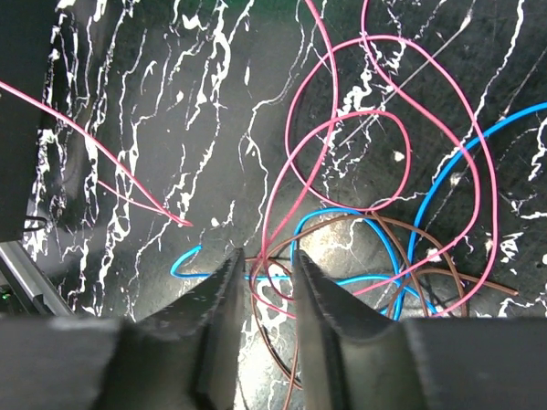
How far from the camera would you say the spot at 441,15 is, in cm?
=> 15.3 centimeters.
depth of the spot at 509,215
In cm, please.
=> 14.6 centimeters.
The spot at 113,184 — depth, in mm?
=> 301 millimeters.
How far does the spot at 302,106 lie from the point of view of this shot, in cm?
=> 19.5 centimeters.
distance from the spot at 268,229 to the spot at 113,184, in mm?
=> 162 millimeters.
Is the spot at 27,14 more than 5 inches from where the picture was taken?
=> Yes.
